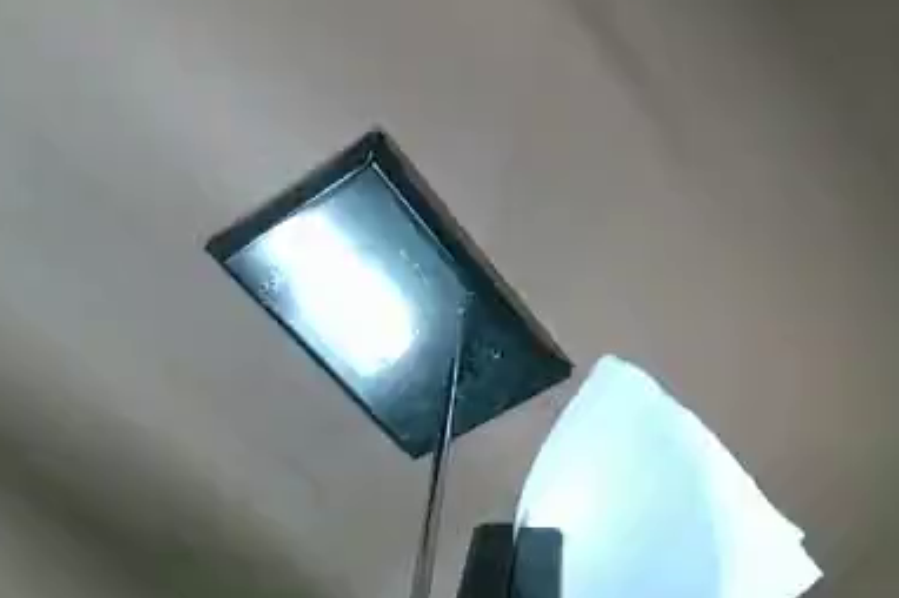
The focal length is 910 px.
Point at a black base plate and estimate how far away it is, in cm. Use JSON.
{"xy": [349, 288], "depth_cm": 56.5}
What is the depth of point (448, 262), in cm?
55.9
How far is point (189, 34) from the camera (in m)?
0.49
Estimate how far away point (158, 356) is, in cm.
59.7
